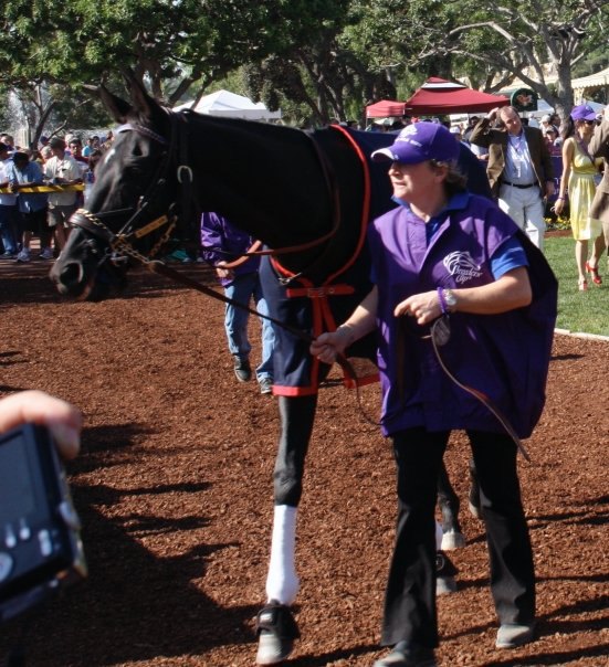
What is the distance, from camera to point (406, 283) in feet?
13.3

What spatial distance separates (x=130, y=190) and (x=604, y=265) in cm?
1100

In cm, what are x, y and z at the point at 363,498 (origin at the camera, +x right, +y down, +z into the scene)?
(31, 89, 616)

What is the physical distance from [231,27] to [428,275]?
26.0 m

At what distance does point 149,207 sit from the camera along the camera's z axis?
425cm

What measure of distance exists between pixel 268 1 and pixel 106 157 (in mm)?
26541

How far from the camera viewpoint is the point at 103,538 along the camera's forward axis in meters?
5.70

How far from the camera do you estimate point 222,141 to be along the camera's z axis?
14.4 feet

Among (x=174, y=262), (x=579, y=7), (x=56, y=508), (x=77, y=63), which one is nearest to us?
(x=56, y=508)

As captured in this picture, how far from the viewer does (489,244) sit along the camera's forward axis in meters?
3.94

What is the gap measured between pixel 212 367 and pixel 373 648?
19.5 feet

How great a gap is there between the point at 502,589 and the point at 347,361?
41.7 inches

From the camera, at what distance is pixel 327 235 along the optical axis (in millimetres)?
4527

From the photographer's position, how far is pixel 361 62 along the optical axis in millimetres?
46156

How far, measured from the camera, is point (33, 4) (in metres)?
28.4

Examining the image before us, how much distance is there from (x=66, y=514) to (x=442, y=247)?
8.62 ft

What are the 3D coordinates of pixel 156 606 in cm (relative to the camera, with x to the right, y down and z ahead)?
(-62, 115, 483)

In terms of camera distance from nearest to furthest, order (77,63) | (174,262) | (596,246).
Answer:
1. (596,246)
2. (174,262)
3. (77,63)

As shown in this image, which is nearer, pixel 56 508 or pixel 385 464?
pixel 56 508

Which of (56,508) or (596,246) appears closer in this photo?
(56,508)

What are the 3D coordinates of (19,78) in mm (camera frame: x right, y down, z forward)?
(-7833, -6998, 31562)

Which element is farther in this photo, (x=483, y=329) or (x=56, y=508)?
(x=483, y=329)

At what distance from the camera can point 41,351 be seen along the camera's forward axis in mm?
11250
